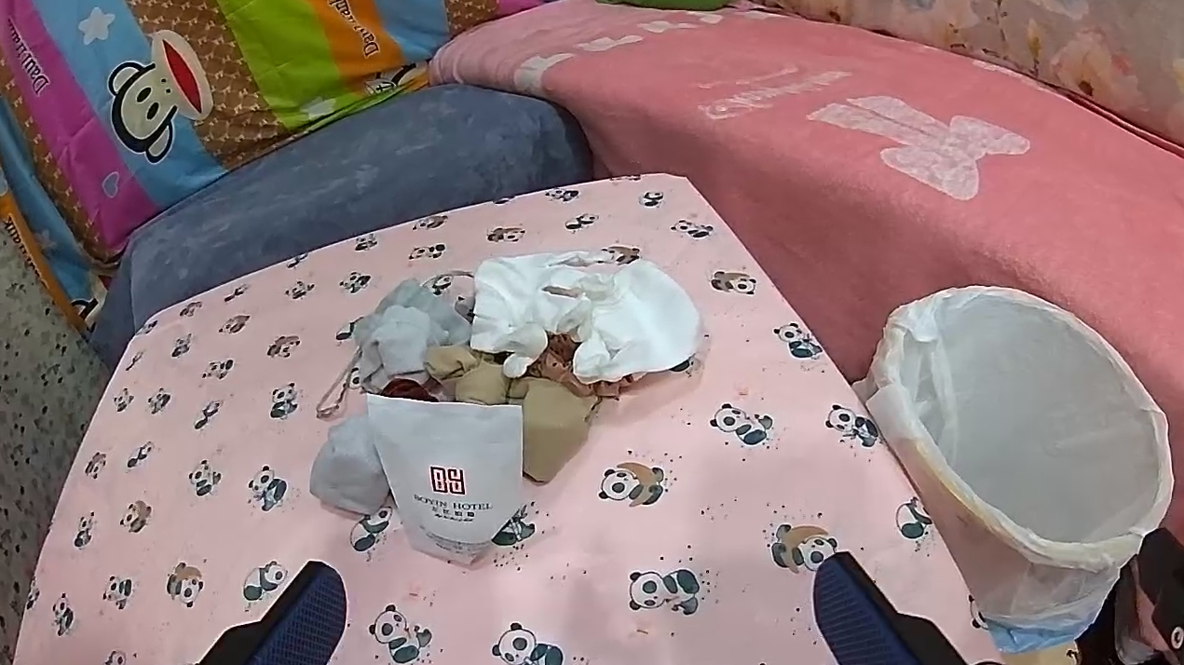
Query: Which direction, right or left, gets the white hotel pouch located at (451, 461) over to the white bag located at (1025, 431)?
A. left
B. right
Result: B
Query: Is the white hotel pouch located at (451, 461) broader than 8.3 cm?
A. Yes
B. No
Result: B
Query: which direction in depth does the white bag located at (1025, 431) travel to get to the white hotel pouch located at (451, 461): farther from the camera or closer to it?
A. farther
B. closer
Result: B
